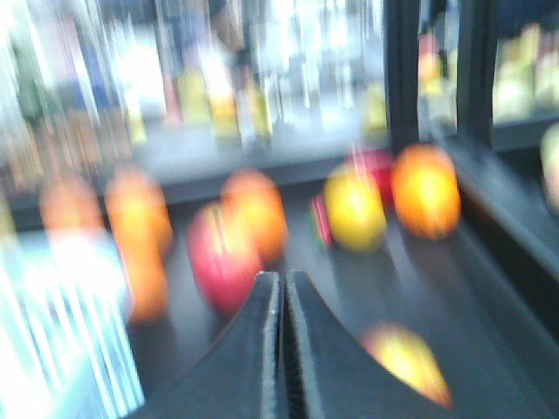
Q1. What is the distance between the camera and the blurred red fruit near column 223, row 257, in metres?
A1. 0.544 m

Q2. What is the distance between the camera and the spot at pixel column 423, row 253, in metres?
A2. 0.574 m

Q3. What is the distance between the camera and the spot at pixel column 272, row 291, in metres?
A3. 0.103 m

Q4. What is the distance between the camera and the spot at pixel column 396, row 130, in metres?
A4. 0.843 m

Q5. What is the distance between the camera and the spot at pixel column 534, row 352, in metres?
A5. 0.411 m

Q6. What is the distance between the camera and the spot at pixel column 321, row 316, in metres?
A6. 0.092 m

